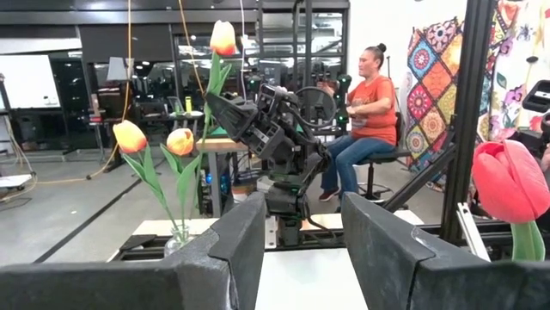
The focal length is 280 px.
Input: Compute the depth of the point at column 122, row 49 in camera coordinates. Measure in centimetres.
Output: Roughly 366.6 cm from the viewpoint.
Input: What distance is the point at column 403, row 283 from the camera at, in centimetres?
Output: The camera is 6.3 cm from the point at column 403, row 283.
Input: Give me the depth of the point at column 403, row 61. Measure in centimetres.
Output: Roughly 329.6 cm.
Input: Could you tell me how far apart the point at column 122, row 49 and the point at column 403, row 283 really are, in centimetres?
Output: 441.7 cm
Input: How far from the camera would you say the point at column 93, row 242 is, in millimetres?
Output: 2196 mm, roughly.
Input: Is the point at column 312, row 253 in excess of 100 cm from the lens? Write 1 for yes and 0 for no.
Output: 0
